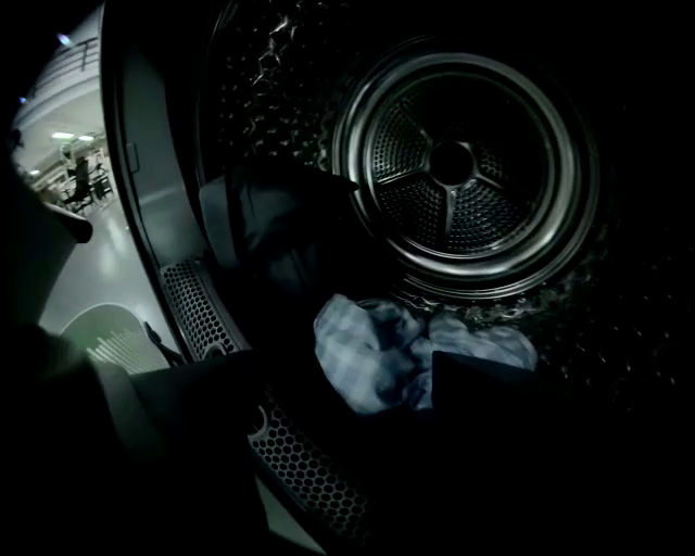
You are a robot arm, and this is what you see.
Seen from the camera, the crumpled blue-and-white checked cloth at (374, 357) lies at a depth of 12 cm.
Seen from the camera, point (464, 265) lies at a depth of 32 cm.
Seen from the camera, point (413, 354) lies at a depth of 15 cm.
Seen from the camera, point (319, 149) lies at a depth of 36 cm.
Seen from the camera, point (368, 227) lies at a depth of 44 cm.
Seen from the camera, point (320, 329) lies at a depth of 16 cm.
